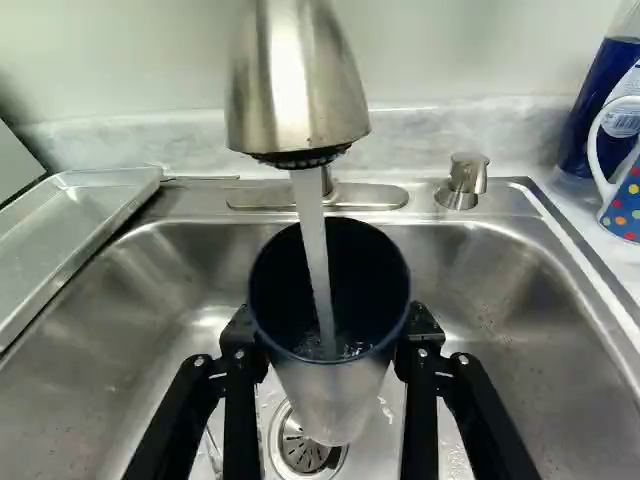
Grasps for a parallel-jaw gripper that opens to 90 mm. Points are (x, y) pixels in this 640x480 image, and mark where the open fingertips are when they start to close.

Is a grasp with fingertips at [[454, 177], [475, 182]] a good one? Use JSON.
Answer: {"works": false, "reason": "too_narrow"}

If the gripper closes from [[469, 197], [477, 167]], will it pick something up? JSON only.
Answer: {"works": true}

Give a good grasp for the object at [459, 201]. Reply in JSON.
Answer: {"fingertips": [[436, 174], [495, 186]]}

